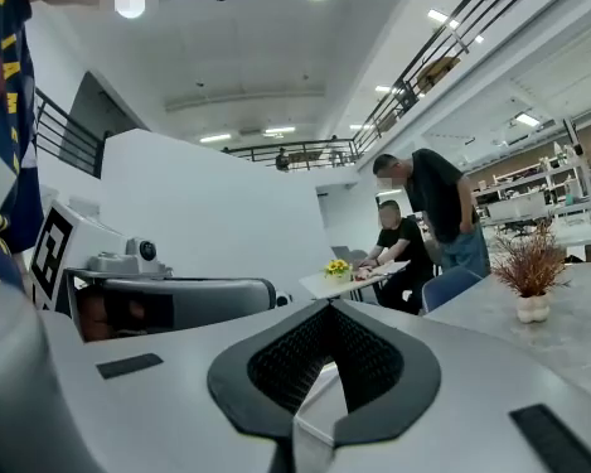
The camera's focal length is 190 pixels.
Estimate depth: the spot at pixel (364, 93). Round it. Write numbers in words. Four hundred thirty-four centimetres.
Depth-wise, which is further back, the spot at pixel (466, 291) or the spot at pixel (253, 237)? The spot at pixel (253, 237).
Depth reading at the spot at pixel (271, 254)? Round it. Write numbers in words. Three hundred five centimetres.
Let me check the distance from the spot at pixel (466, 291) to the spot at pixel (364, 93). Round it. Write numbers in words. Five hundred ninety centimetres.
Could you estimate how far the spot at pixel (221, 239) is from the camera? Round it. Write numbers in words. Two hundred ninety-one centimetres.
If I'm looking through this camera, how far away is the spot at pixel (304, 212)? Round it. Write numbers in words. Three hundred eighteen centimetres.
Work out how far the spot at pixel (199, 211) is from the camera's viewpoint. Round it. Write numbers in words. Two hundred eighty-six centimetres.
